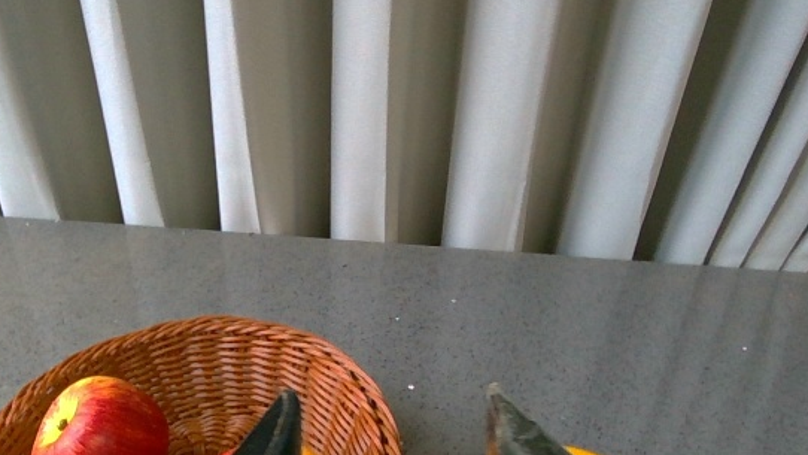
The gripper's remaining advance to be level with the apple basket located at (373, 427) is 17 cm.
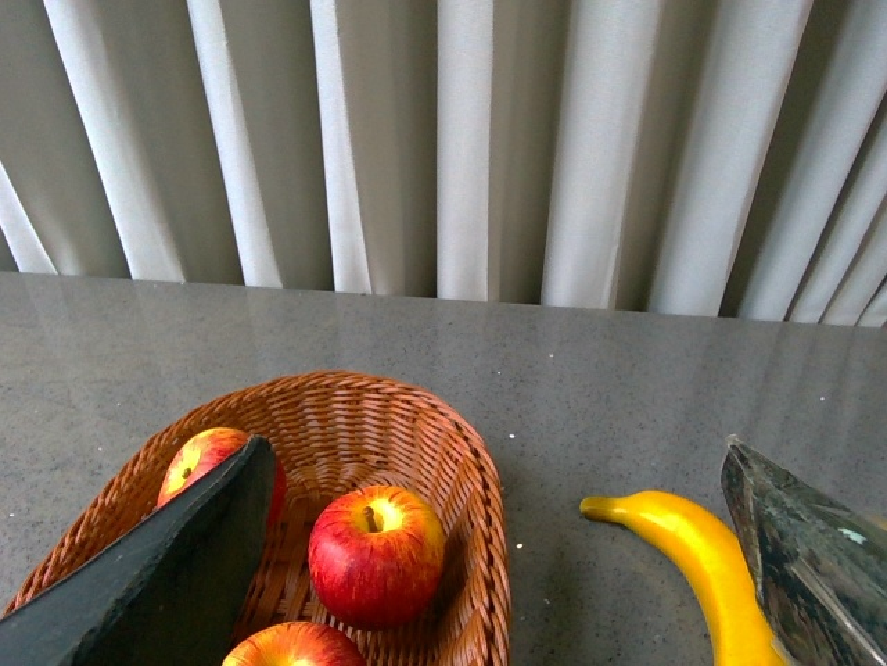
The gripper's remaining advance to be level with the banana located at (700, 570) is 14 cm.
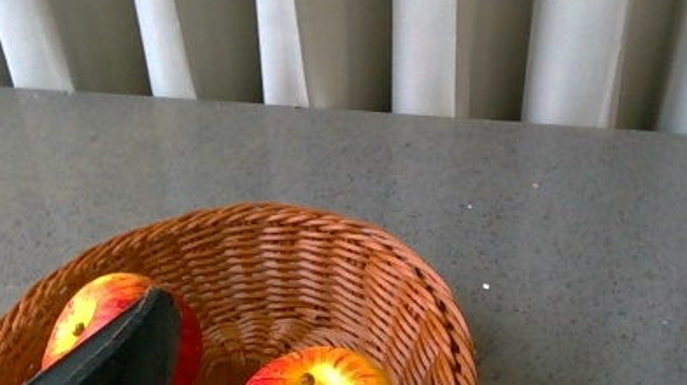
The gripper's remaining advance to be level with the wicker basket located at (449, 350) is 16 cm.
